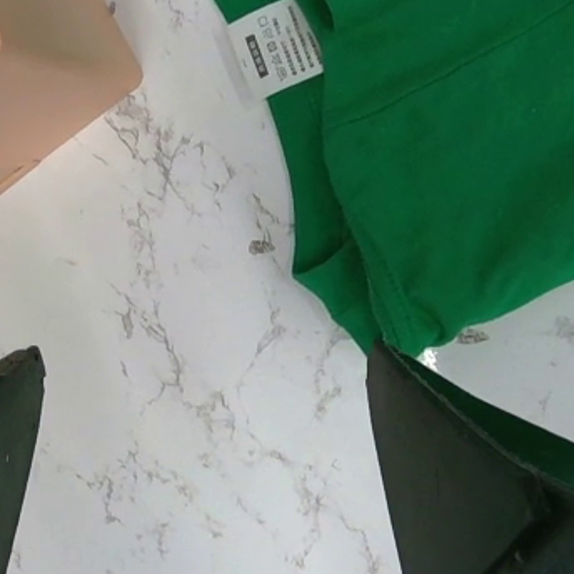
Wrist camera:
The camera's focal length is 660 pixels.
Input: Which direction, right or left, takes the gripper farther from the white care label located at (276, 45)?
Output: left
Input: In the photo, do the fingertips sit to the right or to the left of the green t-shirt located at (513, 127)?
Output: left
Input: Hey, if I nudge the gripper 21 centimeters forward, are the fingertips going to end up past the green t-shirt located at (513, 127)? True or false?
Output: true
